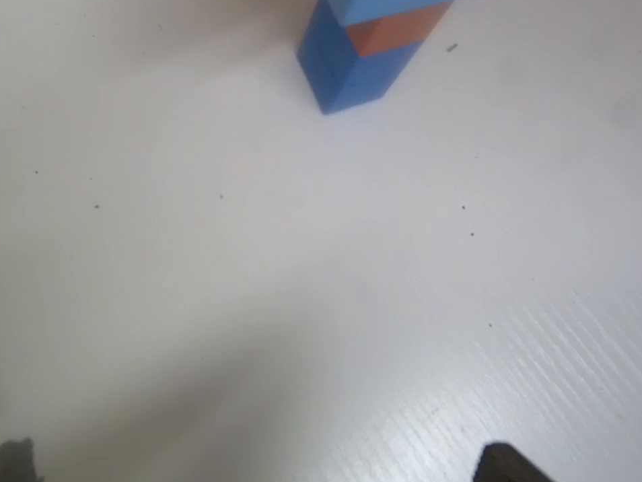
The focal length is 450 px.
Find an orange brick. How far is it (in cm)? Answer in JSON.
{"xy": [396, 31], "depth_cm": 15.9}
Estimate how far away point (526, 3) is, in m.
0.237
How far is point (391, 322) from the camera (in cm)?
16.9
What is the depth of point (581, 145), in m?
0.214
